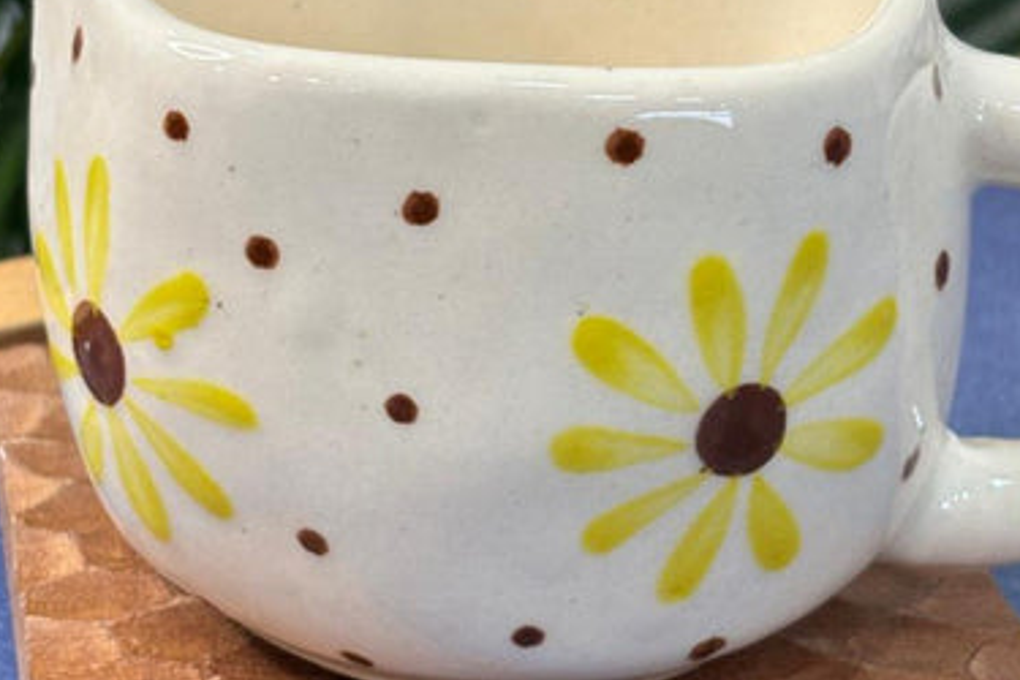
### How far does the camera sit from the mug rim? [centimetres] A rough figure will do. Reply in plain English.
Maybe 35 centimetres.

### How far does the camera sit from the mug body? [centimetres] A rough figure will do. Reply in plain English.
Maybe 35 centimetres.

### How far does the camera sit from the surface at <841, 363>? [centimetres] A rough figure will do. Reply in plain English.
Maybe 37 centimetres.

### How far does the camera sit from the surface at <689, 23>? [centimetres] A rough figure will do. Reply in plain English.
Maybe 43 centimetres.

### How far does the camera sit from the surface at <806, 654>? [centimetres] A rough figure will do. Reply in plain English.
Maybe 41 centimetres.

### How far does the camera sit from the surface at <422, 374>? [centimetres] A rough figure will do. Reply in plain English.
Maybe 36 centimetres.

### If you measured straight from the mug body located at <496, 243> to the surface at <806, 654> with a ruler, what would you get? [centimetres] A rough figure will do. Reply in plain English.
My estimate is 7 centimetres.

### Any idea how far the mug rim located at <455, 74> is from the surface at <422, 374>? [centimetres] A rough figure will do. Reply in plain English.
About 3 centimetres.

